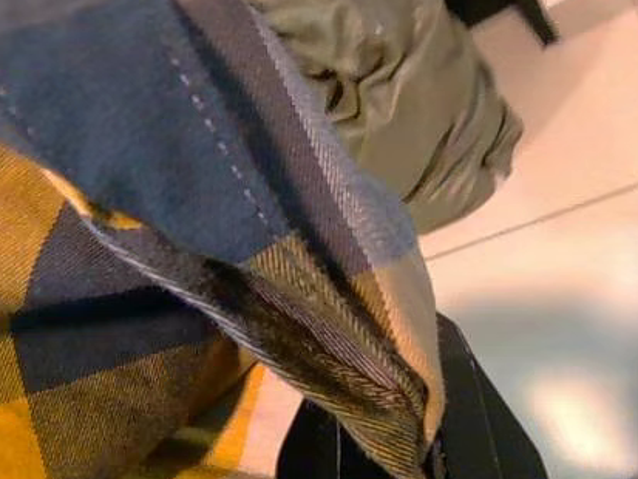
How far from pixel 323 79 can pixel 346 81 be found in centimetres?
3.7

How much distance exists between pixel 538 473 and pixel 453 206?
0.991m

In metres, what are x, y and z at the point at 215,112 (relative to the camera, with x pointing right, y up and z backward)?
(-0.011, 0.014, -0.067)

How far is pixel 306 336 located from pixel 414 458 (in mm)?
17

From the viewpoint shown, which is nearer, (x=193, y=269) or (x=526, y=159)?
(x=193, y=269)

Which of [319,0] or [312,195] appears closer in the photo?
[312,195]

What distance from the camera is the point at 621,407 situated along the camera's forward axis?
79.6 cm

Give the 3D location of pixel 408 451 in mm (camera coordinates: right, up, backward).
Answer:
(10, -23, -66)

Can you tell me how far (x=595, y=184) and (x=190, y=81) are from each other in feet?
3.213

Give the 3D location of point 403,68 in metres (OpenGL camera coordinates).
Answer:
(0.121, 0.244, -0.880)

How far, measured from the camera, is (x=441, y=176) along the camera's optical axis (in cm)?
100.3

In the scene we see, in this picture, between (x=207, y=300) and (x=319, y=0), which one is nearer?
(x=207, y=300)

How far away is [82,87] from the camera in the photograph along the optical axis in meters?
0.067

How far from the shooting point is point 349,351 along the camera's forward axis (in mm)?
66

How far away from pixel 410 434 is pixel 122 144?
0.140ft

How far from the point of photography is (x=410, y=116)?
907 mm

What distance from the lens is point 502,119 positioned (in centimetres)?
102.6

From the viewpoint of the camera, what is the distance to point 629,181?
907 millimetres

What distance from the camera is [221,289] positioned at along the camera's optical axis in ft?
0.212

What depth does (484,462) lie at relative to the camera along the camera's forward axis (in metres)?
0.072

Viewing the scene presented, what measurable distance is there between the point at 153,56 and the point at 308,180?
2.1 cm
